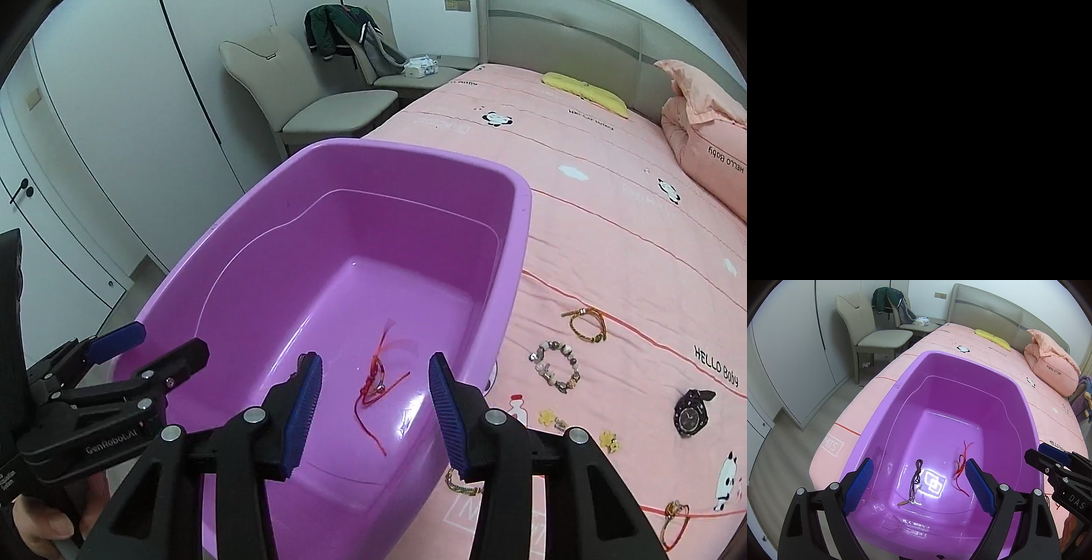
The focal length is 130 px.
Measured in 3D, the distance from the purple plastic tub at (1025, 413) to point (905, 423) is 24.6 cm.
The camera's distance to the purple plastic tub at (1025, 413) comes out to 20.1 cm.
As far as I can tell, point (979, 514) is 22.1 cm from the camera.
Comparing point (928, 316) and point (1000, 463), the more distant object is point (928, 316).
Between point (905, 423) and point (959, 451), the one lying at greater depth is point (959, 451).
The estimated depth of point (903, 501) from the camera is 25.4 cm.
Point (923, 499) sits 26.0 cm from the camera.
